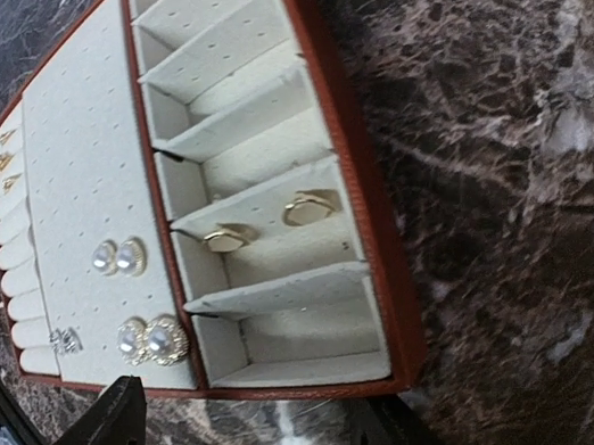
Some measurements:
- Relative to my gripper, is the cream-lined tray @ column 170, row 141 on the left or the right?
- Pretty sure it's left.
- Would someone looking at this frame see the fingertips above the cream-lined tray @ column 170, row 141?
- No.
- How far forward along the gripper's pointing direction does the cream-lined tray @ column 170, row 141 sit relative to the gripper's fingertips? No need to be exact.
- About 5 cm, forward only.
